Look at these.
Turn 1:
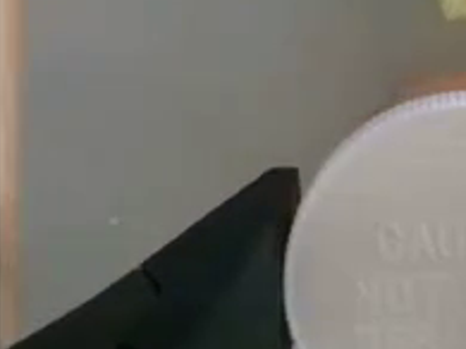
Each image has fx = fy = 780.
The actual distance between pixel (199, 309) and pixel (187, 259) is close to 1cm.
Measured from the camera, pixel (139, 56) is 17cm away.
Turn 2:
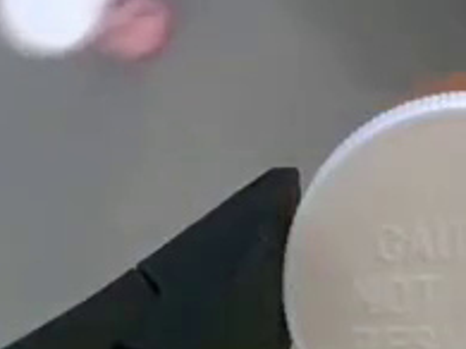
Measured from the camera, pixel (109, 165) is 27cm away.
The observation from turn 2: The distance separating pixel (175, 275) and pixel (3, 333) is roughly 22cm.
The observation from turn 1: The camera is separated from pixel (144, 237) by 18cm.
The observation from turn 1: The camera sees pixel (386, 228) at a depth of 9cm.
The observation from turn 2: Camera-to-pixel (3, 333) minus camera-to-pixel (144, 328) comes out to 21cm.
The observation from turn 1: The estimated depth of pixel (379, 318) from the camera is 9cm.
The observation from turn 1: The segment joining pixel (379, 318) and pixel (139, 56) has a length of 10cm.
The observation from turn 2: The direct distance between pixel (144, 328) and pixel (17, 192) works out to 22cm.
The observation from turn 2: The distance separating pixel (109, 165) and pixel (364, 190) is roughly 18cm.
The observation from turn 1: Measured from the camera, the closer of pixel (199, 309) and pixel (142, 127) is pixel (199, 309).
